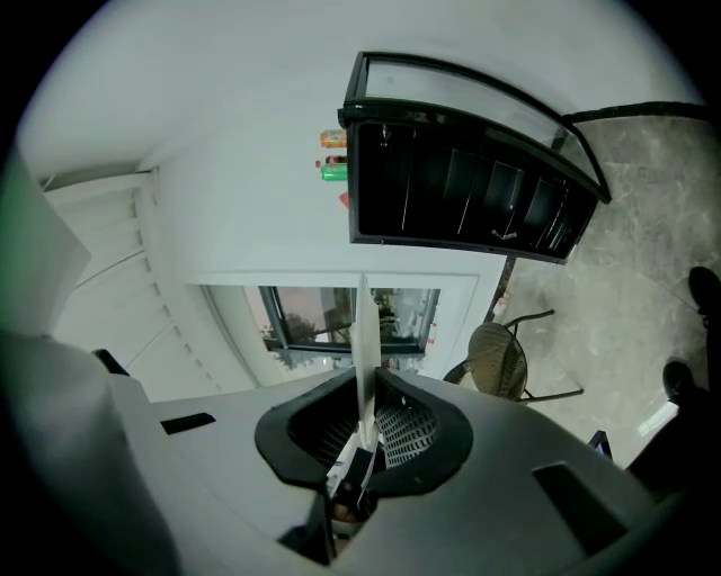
(1) How far is the spot at (269, 323) from where the picture was taken? A rough figure will do. Don't use digits.
Solution: One hundred fifty-five centimetres.
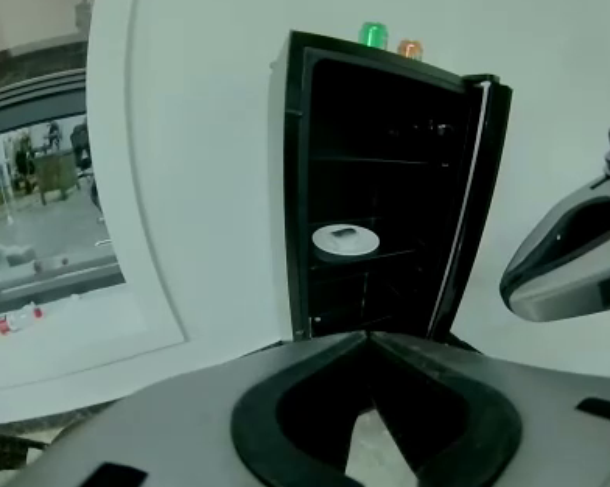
(2) How far is the spot at (456, 53) from where the picture was taken? A rough figure will do. Don't use digits.
Solution: Fifty-five centimetres.
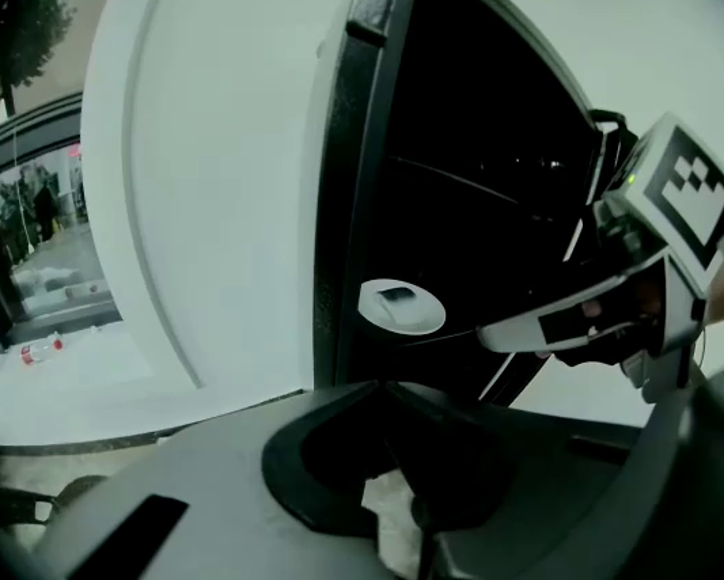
(3) How far is the spot at (250, 204) from where the picture was taken? A rough figure will do. Don't use digits.
Solution: Thirty-five centimetres.
